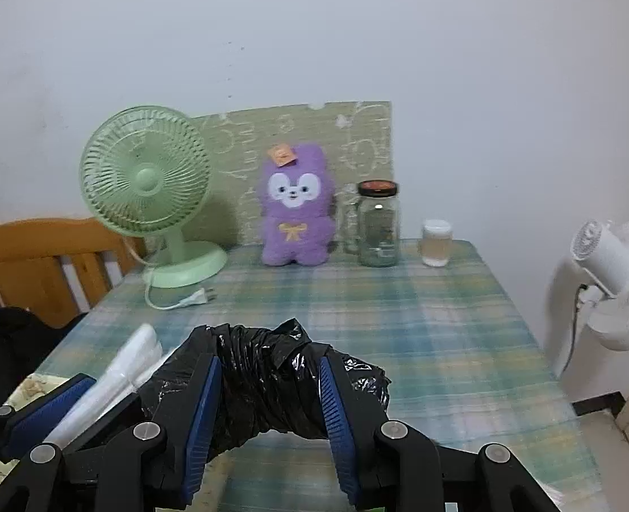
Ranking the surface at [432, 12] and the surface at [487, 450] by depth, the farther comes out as the surface at [432, 12].
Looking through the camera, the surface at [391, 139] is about 638 millimeters away.
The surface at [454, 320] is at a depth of 461 millimeters.
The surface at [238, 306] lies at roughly 526 millimeters from the camera.
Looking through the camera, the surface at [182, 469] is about 63 millimeters away.
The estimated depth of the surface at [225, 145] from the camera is 658 millimeters.
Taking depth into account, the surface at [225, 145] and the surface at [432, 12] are 493 millimeters apart.
